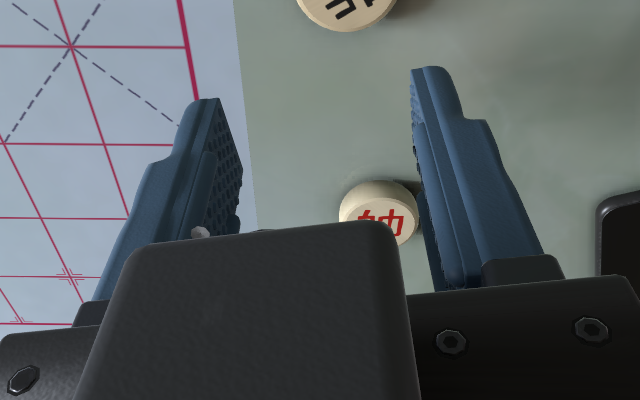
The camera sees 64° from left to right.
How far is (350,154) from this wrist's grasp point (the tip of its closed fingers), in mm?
91

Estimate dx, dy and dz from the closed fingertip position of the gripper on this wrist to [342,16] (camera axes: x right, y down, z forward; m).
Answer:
(0.008, -0.043, 0.031)

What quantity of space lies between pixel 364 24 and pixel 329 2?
0.015m

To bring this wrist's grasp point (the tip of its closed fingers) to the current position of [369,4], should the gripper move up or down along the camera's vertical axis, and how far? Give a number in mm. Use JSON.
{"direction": "up", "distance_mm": 47}

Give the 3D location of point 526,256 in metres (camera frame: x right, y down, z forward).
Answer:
(0.035, 0.010, 0.087)

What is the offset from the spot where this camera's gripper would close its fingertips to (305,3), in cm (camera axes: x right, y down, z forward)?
(-0.5, -4.7, 2.8)

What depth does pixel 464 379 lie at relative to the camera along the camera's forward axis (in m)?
0.064

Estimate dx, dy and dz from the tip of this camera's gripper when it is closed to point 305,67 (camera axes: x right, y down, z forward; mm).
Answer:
(-6, -32, 60)

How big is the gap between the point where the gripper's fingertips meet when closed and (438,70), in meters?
0.038

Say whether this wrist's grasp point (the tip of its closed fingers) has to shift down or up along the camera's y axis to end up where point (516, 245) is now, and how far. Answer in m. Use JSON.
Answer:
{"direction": "down", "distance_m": 0.031}

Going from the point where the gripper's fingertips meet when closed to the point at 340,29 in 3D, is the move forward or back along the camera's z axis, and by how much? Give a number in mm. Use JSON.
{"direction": "forward", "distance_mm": 34}

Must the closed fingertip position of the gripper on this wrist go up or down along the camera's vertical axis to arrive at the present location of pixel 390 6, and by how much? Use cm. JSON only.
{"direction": "up", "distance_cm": 4.6}

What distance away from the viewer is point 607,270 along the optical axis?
0.287m

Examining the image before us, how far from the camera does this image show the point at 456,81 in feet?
0.722

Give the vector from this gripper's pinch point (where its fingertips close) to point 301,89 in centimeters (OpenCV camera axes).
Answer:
(-0.8, -2.5, 6.7)

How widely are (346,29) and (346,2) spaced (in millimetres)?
10

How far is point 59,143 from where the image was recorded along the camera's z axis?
0.244 m

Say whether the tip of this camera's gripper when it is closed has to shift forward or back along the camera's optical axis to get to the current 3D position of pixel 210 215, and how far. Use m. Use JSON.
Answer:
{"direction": "back", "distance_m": 0.029}

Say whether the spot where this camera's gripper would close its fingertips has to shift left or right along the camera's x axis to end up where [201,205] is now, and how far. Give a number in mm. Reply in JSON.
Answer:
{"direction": "left", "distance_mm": 27}

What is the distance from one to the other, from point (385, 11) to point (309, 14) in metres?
0.028
